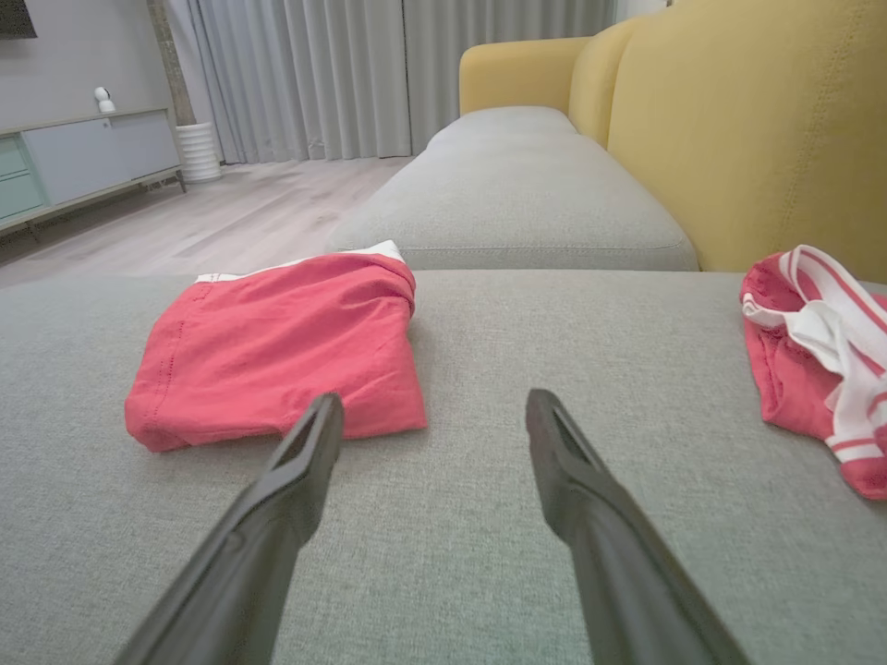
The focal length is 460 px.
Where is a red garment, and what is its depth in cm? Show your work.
Location: (285, 333)
Opposite edges: (143, 358), (406, 337)
Apparent size = √((406 − 143)² + (358 − 337)²) = 264 px
Actual size ≈ 14.9 cm
Distance from the camera = focal length × actual size ÷ apparent size = 460 × 14.9 ÷ 264 = 26.0 cm
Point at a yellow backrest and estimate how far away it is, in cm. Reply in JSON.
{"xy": [815, 116], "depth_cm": 45.2}
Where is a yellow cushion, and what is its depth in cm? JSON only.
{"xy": [593, 79], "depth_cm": 163.3}
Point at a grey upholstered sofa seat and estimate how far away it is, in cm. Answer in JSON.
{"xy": [515, 197], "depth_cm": 73.1}
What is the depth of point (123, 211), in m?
2.62
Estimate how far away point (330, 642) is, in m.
0.16
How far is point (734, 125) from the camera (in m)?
0.58
